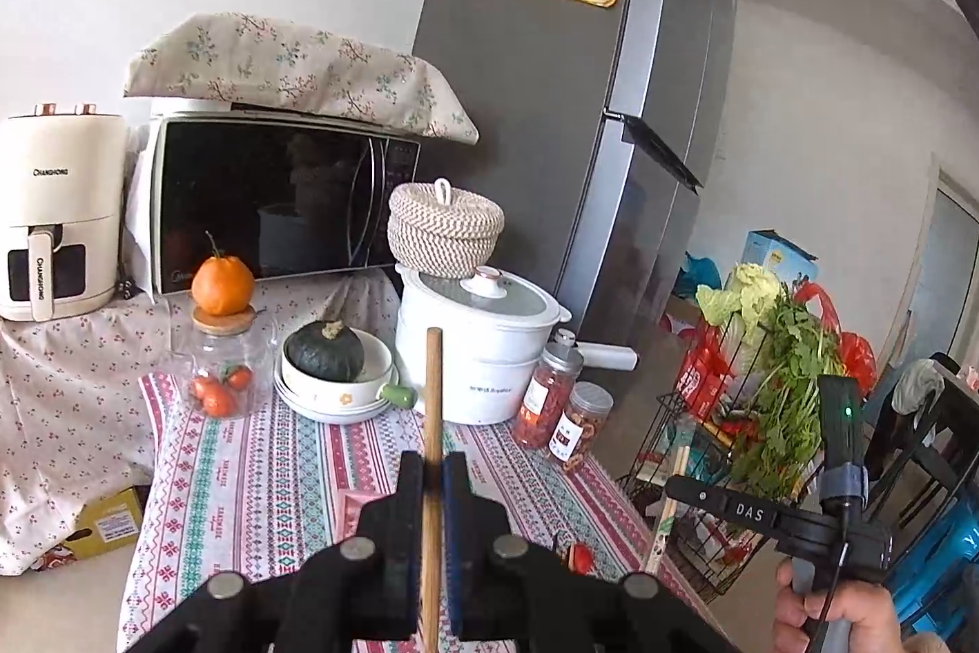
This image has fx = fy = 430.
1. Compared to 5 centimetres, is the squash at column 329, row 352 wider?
Yep.
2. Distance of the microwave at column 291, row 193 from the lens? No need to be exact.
58 centimetres.
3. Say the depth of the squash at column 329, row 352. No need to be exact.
52 centimetres.
